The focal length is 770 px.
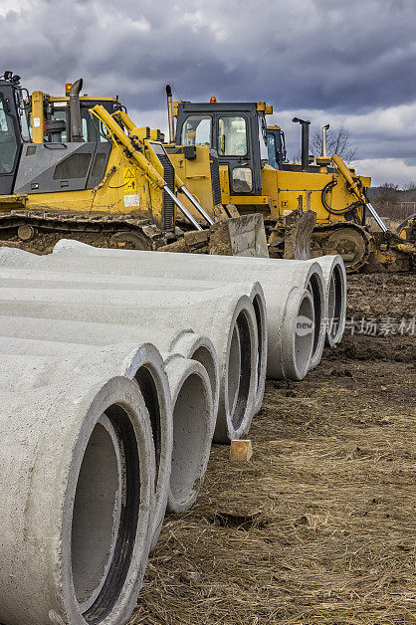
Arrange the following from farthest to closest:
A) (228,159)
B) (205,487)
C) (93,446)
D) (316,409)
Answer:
(228,159) > (316,409) > (205,487) > (93,446)

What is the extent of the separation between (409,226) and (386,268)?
1.21 meters

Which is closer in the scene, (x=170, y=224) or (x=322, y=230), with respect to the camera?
(x=170, y=224)

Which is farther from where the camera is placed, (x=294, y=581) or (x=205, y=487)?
(x=205, y=487)

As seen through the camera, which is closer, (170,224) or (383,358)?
(383,358)

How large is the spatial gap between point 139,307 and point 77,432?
2551 mm

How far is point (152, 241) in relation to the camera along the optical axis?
38.7 feet

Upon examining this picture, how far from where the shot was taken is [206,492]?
4200 millimetres

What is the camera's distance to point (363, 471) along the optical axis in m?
4.59

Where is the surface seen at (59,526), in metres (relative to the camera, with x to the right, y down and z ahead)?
(-0.44, 0.63, 2.24)

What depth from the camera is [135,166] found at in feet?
41.6

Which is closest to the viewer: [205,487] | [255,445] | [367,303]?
[205,487]

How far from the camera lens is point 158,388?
3213mm

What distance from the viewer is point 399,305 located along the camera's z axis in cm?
1197

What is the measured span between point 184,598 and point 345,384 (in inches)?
161

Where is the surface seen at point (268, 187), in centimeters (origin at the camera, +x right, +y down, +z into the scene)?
(135, -280, 1739)

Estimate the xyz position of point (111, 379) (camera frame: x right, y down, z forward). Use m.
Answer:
(-0.32, 0.23, 2.57)

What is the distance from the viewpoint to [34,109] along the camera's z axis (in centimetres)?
1349

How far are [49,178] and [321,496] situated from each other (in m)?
10.1

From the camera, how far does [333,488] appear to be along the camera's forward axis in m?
4.30

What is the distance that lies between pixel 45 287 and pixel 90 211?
289 inches

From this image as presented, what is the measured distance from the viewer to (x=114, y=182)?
12.8 metres

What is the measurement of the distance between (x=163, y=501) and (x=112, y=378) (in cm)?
96
